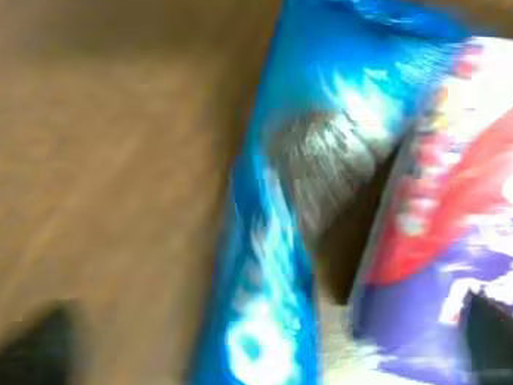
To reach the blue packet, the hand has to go right.
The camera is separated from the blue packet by 0.183 m.
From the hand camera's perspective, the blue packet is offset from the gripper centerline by 0.034 m up.
